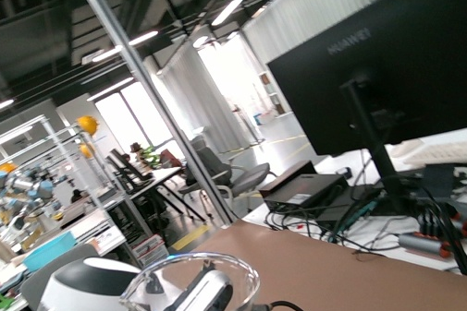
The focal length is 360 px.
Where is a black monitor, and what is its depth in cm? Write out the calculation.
Pixel: (422, 64)
Edges: (370, 4), (443, 131)
Size in the image = sqrt((443 - 370)^2 + (131 - 4)^2) = 146 px
Actual size ≈ 31.1 cm
Depth = focal length * actual size / size in the image = 360 * 31.1 / 146 = 76.7 cm
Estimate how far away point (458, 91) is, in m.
0.706
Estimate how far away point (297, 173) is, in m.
1.357
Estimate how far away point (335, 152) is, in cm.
102.2
